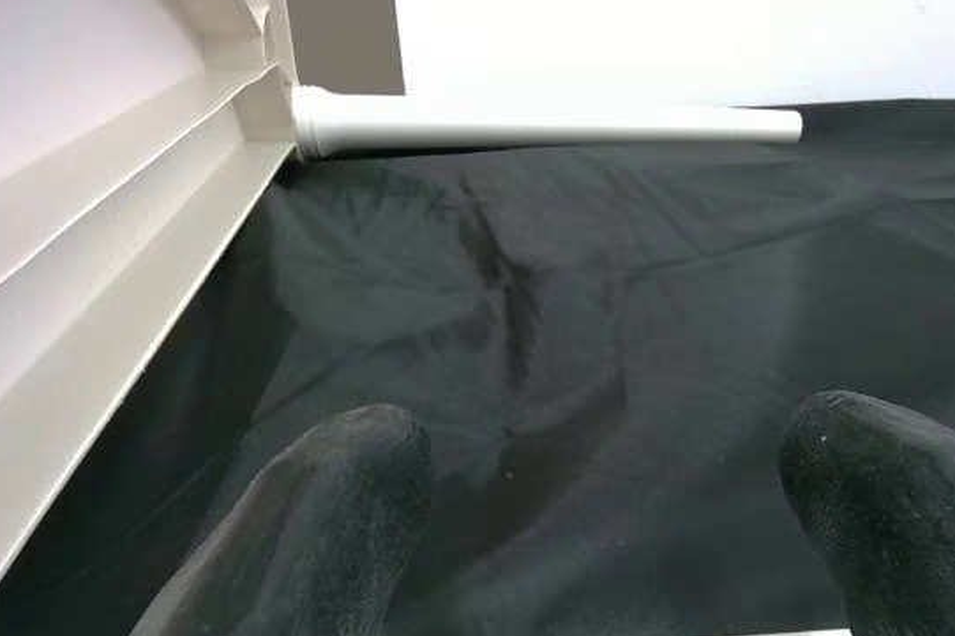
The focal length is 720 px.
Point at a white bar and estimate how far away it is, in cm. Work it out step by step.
Pixel: (334, 122)
Opposite edges: (295, 122), (800, 122)
Apparent size = 800 − 295 = 505 px
Actual size ≈ 35.3 cm
Distance from the camera = focal length × actual size / apparent size = 720 × 35.3 / 505 = 50.3 cm
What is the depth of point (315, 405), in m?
0.24
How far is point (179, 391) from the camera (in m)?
0.24
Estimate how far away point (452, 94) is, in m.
0.57
